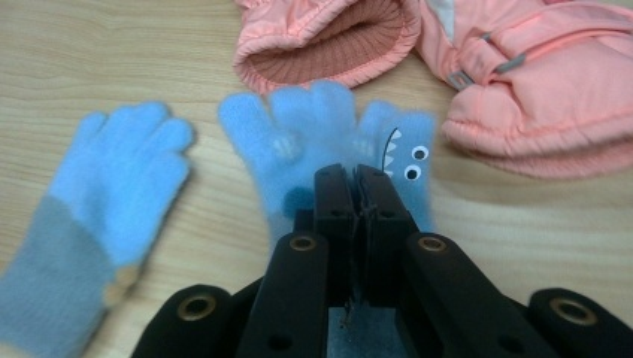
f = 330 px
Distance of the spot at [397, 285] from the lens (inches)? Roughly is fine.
3 inches
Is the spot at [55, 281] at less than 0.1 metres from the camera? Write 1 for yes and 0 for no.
0
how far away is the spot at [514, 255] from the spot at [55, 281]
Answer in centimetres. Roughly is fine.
21 centimetres
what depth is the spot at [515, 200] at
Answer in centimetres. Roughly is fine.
15 centimetres
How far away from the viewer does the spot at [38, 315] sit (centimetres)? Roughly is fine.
14 centimetres
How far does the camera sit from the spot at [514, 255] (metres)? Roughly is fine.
0.14 metres
